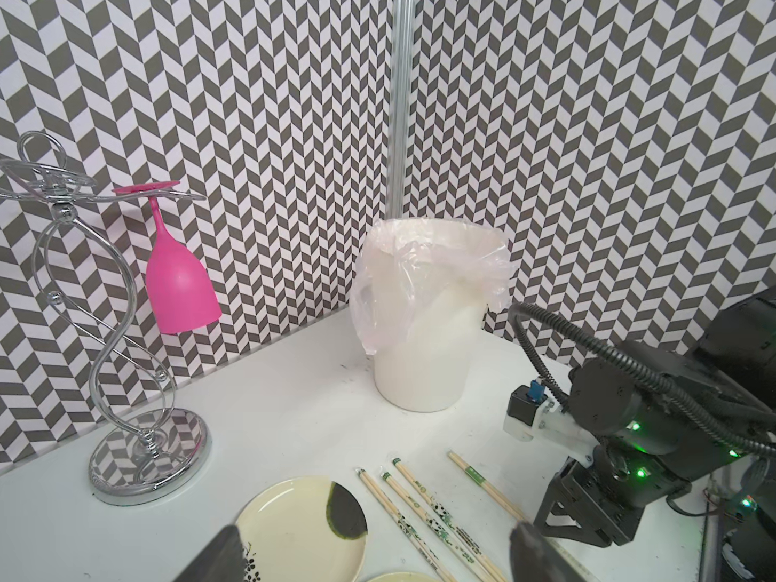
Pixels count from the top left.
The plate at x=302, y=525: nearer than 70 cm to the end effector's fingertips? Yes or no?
Yes
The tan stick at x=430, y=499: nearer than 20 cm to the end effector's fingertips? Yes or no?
No
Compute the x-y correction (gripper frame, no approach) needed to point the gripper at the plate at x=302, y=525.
6.7 cm left, 28.7 cm down
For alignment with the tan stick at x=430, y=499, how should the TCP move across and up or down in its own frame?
8.7 cm right, 28.8 cm down
